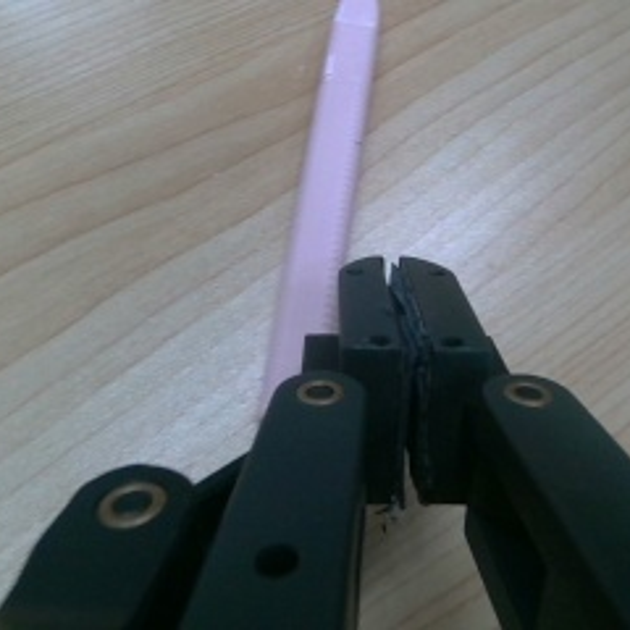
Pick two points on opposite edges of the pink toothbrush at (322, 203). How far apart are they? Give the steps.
True size ≈ 1.2 cm
Edges: (298, 199), (350, 208)
Size in the image = √((350 - 298)² + (208 - 199)²) = 53 px
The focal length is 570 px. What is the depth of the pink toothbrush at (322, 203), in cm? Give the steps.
Depth = focal length × true size / size in the image = 570 × 1.2 / 53 = 12.9 cm
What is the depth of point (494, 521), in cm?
7.4
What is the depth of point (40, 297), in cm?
11.7
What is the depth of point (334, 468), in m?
0.061
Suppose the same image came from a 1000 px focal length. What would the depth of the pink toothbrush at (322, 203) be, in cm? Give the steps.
Depth = focal length × true size / size in the image = 1000 × 1.2 / 53 = 22.6 cm
